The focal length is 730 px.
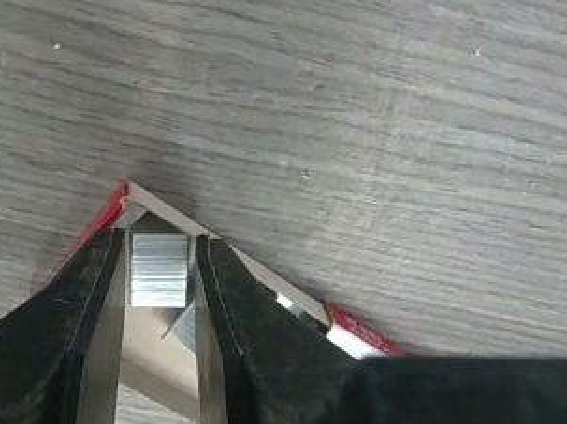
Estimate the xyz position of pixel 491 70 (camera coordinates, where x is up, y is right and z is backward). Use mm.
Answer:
(29, 42, -157)

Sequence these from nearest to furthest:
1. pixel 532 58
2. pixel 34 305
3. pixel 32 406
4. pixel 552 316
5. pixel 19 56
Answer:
pixel 32 406, pixel 34 305, pixel 19 56, pixel 532 58, pixel 552 316

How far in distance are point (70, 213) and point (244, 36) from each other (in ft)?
0.171

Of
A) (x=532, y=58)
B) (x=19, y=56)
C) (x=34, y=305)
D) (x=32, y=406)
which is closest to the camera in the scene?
(x=32, y=406)

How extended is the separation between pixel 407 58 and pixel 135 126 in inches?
2.23

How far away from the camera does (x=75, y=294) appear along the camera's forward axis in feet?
0.344

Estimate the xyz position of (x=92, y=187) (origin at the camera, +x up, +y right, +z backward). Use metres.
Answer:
(0.005, -0.040, -0.151)

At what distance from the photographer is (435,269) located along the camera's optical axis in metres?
0.175

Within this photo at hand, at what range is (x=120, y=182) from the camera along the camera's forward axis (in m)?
0.151

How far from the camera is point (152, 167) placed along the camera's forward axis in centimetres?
15.1

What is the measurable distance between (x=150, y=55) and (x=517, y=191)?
8.6 cm

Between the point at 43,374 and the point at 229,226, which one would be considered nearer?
the point at 43,374

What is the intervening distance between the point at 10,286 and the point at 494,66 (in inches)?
4.45

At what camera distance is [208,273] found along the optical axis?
0.121 m

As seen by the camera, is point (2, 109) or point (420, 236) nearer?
point (2, 109)

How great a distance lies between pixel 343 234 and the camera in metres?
0.166

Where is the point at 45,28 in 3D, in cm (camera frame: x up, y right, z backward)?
(3.5, -4.6, -13.5)

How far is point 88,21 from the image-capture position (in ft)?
0.447

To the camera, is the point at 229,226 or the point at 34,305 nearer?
the point at 34,305

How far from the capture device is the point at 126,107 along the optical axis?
0.475 ft

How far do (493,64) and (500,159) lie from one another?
0.022m

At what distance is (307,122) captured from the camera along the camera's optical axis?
15.4cm

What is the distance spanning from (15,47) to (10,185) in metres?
0.029
